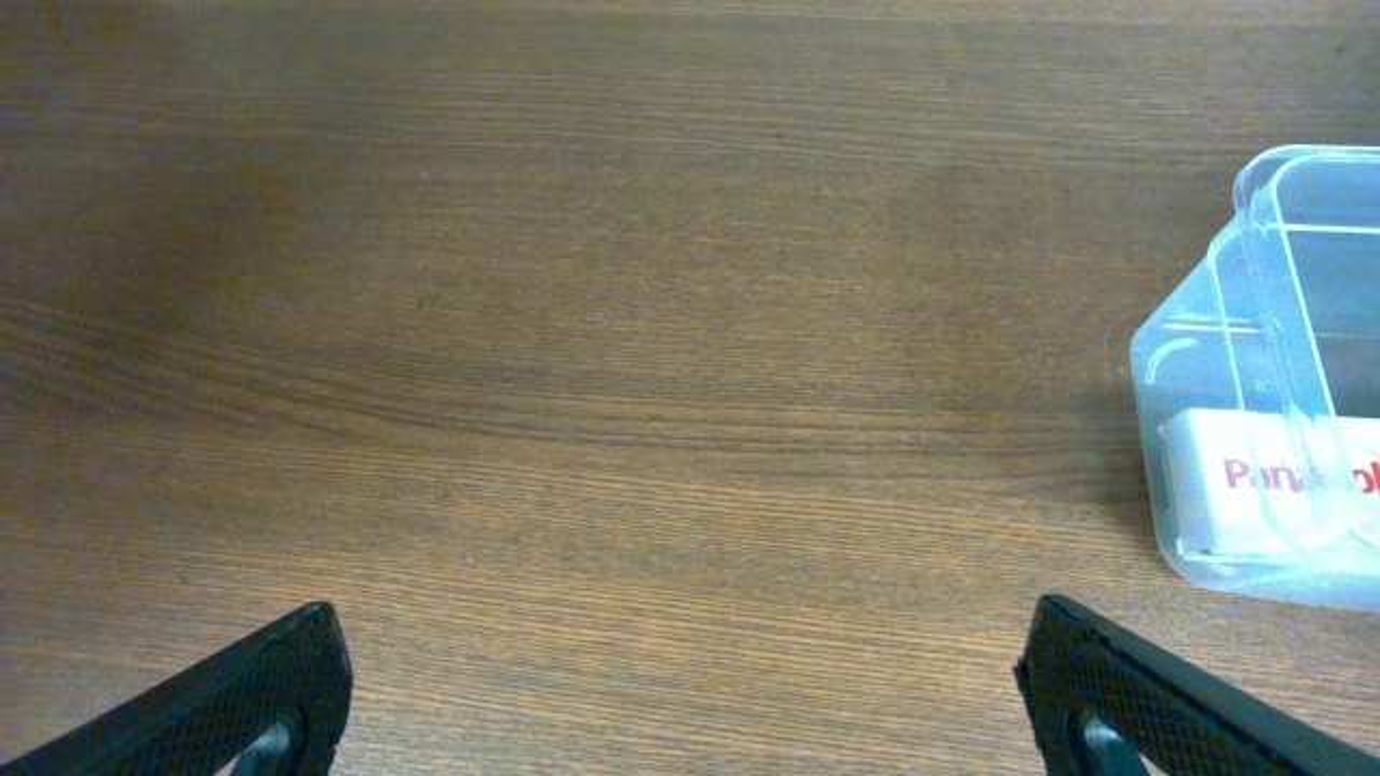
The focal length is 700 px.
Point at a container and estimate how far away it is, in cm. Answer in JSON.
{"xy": [1258, 343], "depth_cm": 23.1}
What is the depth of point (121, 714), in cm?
6.5
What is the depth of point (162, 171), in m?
0.397
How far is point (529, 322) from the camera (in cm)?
33.6
